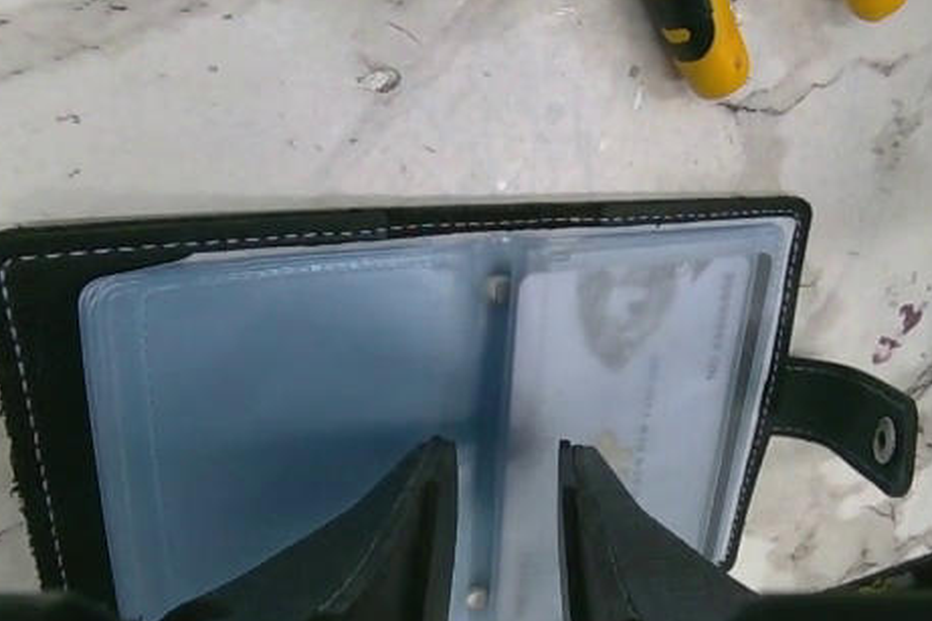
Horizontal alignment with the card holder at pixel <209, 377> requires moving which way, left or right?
left
